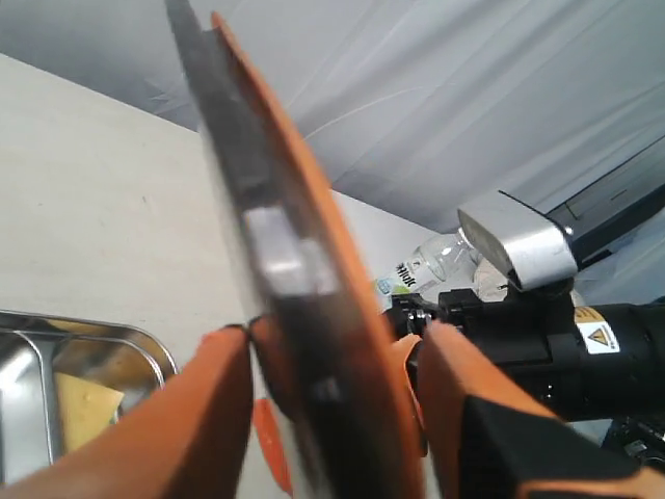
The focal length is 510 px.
Is it more than 750 mm from the camera to the surface at [506, 110]? -> yes
Can you tell how far the surface at [529, 456] is from the camera? In mm, please. Reply in plain English. -> It's about 75 mm away.
Distance of the surface at [262, 50] from the lens? In mm, please. Reply in plain English. -> 813 mm, roughly.
Which is farther out, the surface at [406, 26] or the surface at [142, 345]? Reply in plain English. -> The surface at [406, 26] is further away.
